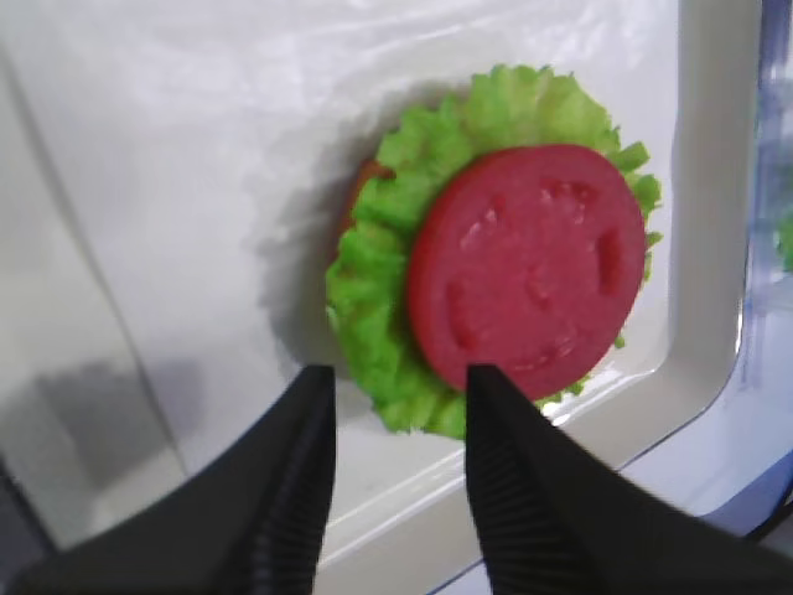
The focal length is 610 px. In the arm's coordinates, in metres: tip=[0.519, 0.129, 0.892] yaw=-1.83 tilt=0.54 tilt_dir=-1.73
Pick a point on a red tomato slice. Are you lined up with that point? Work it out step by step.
Red tomato slice: pixel (527, 259)
Going straight down, the gripper lands at: (284, 308)
Offset right in the picture ≈ 0.062 m
Offset up in the picture ≈ 0.012 m
Picture right, in the arm's axes = (cos(yaw), sin(yaw)) = (cos(-1.83), sin(-1.83)) = (-0.256, -0.967)
Picture up, in the arm's axes = (-sin(yaw), cos(yaw)) = (0.967, -0.256)
Move = offset right * picture right + offset up * picture up = 0.062 * (-0.256, -0.967) + 0.012 * (0.967, -0.256) = (-0.004, -0.063) m
Target = tip + move = (0.519, 0.129) + (-0.004, -0.063) = (0.515, 0.066) m
Distance to move = sqrt((-0.004)^2 + (-0.063)^2) = 0.063 m
Lined up (within 0.02 m)? 0.063 >= 0.02, so no
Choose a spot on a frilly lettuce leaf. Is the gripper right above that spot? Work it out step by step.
Frilly lettuce leaf: pixel (522, 105)
Going straight down, the gripper lands at: (284, 308)
Offset right in the picture ≈ 0.063 m
Offset up in the picture ≈ 0.054 m
Picture right, in the arm's axes = (cos(yaw), sin(yaw)) = (cos(-1.83), sin(-1.83)) = (-0.256, -0.967)
Picture up, in the arm's axes = (-sin(yaw), cos(yaw)) = (0.967, -0.256)
Move = offset right * picture right + offset up * picture up = 0.063 * (-0.256, -0.967) + 0.054 * (0.967, -0.256) = (0.036, -0.075) m
Target = tip + move = (0.519, 0.129) + (0.036, -0.075) = (0.555, 0.054) m
Distance to move = sqrt(0.036^2 + (-0.075)^2) = 0.083 m
Lined up (within 0.02 m)? 0.083 >= 0.02, so no
